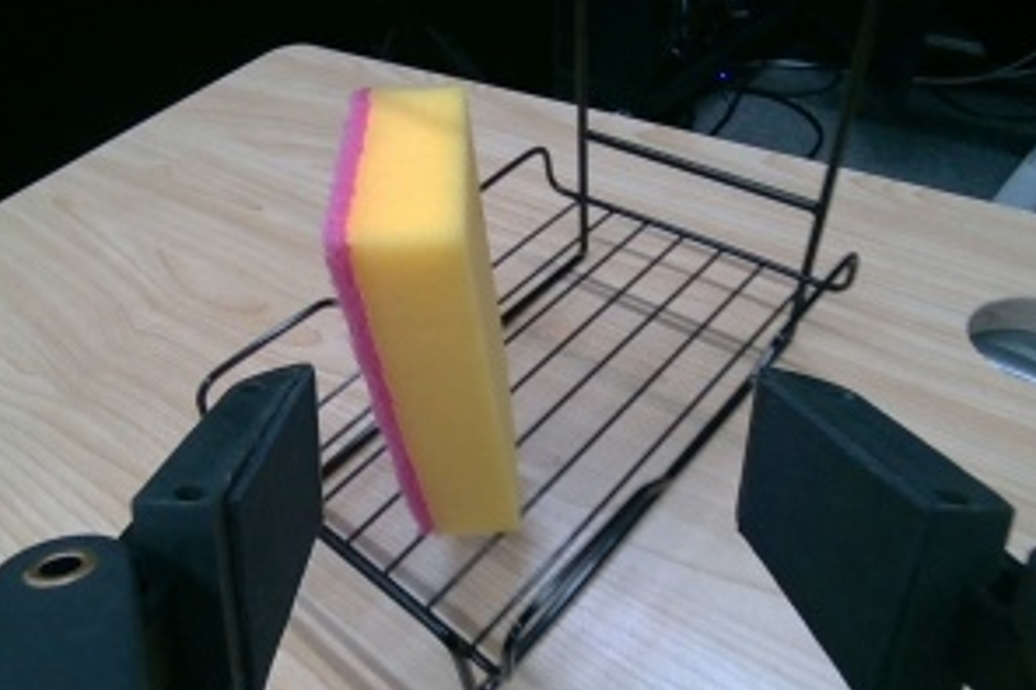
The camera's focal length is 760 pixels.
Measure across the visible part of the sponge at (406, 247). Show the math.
Physical span ≈ 12.2 cm
Endpoints: (383, 90), (450, 533)
Span in pixels = √((450 − 383)² + (533 − 90)²) = 448 px
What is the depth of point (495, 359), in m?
0.192
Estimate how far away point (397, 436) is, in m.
0.194
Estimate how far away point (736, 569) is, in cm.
24.7
